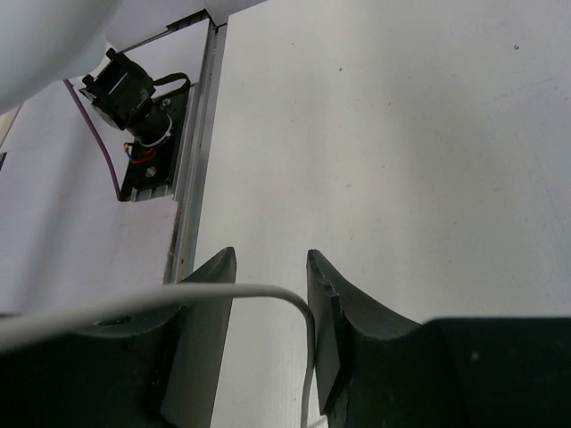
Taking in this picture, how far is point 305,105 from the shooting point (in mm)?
496

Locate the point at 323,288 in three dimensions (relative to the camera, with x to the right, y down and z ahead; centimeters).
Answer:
(1.1, 2.0, 10.1)

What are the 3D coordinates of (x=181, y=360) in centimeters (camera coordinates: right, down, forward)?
(-2.2, 2.9, 7.2)

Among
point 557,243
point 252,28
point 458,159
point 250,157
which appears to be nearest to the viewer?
point 557,243

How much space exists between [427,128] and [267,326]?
0.289m

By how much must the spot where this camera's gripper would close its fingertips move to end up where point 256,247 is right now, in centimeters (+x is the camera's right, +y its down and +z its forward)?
(-2.9, 1.7, 26.9)

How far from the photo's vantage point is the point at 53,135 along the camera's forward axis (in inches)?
29.05

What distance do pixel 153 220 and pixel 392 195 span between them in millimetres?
334

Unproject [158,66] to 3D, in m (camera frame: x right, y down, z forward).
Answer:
(-0.256, -0.307, 0.696)

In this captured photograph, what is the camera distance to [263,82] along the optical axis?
21.82 inches

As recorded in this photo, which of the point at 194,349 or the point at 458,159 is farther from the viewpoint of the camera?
the point at 458,159

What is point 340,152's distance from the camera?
436mm

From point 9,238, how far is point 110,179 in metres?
0.229

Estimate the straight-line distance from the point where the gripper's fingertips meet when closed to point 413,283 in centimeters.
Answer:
22.9

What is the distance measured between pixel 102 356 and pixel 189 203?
469mm

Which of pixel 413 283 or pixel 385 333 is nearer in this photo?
pixel 385 333

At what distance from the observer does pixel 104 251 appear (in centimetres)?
51.4

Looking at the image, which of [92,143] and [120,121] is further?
[92,143]

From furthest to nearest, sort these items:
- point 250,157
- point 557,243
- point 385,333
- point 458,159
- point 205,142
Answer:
1. point 205,142
2. point 250,157
3. point 458,159
4. point 557,243
5. point 385,333

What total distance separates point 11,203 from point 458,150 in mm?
787

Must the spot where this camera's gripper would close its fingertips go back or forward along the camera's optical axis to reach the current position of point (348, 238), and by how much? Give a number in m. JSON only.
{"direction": "forward", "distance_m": 0.231}

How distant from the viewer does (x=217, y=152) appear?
52.0cm

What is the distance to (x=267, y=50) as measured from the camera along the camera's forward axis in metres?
0.589

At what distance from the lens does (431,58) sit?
450 millimetres

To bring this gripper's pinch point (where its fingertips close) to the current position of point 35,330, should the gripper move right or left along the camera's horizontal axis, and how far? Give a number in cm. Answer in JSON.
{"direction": "left", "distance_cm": 1.9}

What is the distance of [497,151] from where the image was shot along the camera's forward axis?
1.184 ft

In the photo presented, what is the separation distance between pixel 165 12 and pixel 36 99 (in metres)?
0.412
